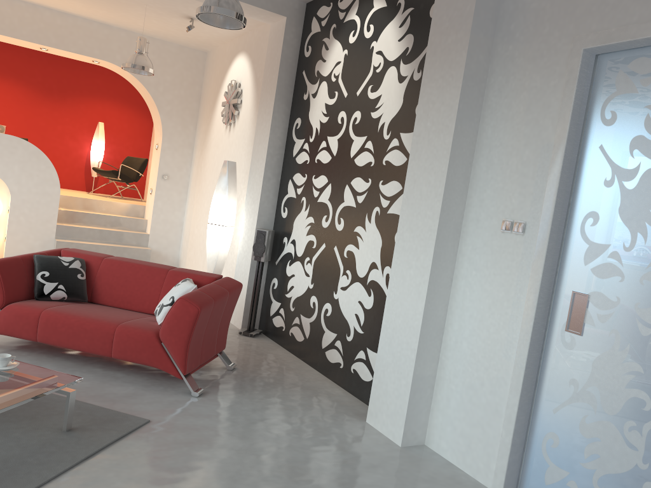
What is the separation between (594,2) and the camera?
295 centimetres

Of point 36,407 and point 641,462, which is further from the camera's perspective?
point 36,407

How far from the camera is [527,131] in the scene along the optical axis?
3.24 meters

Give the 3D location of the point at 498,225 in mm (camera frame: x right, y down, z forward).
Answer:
(1029, -112, 3360)

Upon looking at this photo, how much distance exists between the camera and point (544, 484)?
302 centimetres

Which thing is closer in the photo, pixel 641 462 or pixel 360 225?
pixel 641 462

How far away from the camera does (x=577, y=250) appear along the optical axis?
2.99 m

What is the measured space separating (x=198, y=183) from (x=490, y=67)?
5.74 metres

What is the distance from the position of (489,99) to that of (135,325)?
113 inches

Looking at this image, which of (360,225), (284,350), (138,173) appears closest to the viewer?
(360,225)

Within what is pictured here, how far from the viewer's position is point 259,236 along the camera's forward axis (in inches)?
226

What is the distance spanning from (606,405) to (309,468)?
1580 mm

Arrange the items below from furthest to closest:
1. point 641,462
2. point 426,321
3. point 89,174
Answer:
point 89,174, point 426,321, point 641,462

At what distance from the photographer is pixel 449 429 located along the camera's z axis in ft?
11.6

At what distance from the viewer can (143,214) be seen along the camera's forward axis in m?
9.06

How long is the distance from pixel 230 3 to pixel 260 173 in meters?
2.11

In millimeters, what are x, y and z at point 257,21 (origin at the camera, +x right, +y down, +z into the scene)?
(-813, -2667, 6768)

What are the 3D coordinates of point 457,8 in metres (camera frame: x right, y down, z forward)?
(0.83, -1.49, 3.56)

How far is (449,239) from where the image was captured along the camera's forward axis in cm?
358

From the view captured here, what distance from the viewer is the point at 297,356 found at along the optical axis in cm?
530

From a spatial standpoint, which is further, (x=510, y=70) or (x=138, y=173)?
(x=138, y=173)

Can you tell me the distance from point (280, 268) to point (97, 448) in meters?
3.05

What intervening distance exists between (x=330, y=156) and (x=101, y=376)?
8.68ft
